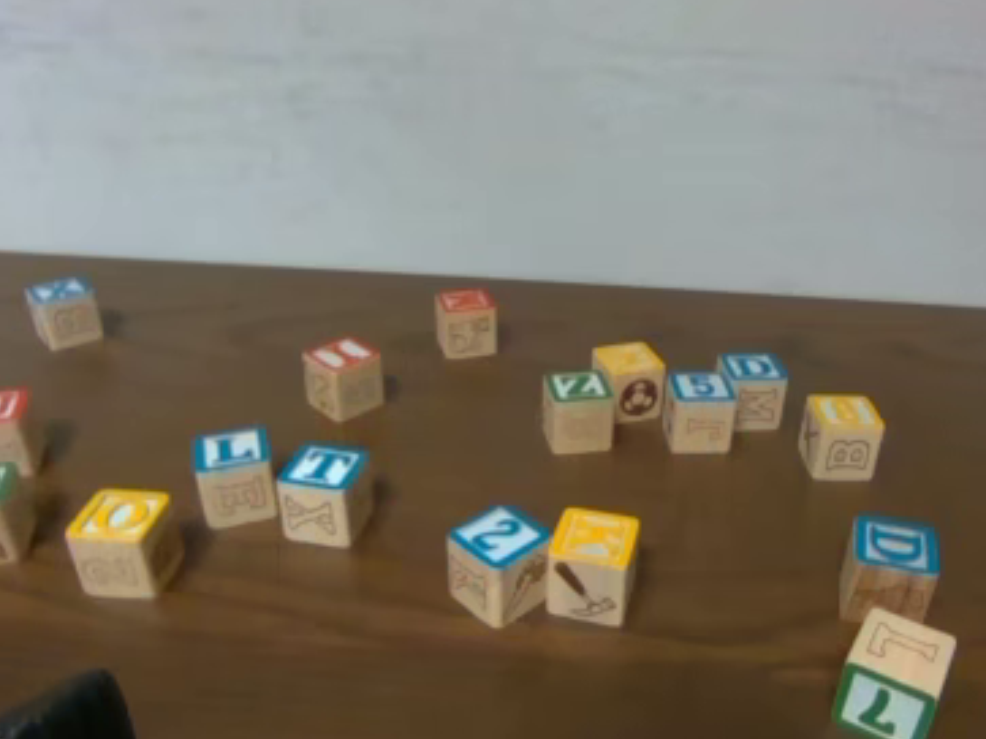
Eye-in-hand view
the wooden cube seen at (897, 658) estimated length: 41 millimetres.
real distance the wooden cube seen at (897, 658) to the J-marked block seen at (126, 539): 275 millimetres.
the J-marked block seen at (126, 539) z-depth: 324 millimetres.
